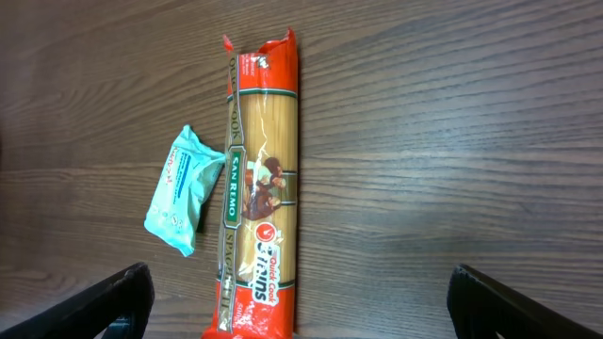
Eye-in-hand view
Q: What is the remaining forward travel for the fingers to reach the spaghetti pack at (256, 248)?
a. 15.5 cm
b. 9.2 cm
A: a
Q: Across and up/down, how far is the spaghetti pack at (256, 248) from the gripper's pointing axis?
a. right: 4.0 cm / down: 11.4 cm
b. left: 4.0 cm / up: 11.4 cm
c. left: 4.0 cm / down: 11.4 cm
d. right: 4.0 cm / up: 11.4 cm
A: c
